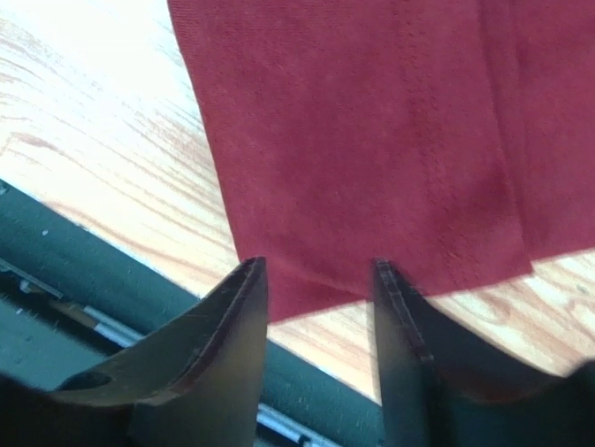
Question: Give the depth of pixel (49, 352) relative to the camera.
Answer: Roughly 0.210 m.

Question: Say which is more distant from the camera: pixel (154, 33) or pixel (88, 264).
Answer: Farther: pixel (88, 264)

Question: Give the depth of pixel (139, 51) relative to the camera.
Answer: It's 0.175 m away.

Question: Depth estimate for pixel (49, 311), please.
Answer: Its depth is about 0.211 m.

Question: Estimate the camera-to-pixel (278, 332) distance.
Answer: Looks like 0.210 m.

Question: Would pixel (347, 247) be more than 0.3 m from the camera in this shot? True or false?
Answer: False

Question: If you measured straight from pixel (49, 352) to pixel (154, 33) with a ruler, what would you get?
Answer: Best guess: 0.120 m.

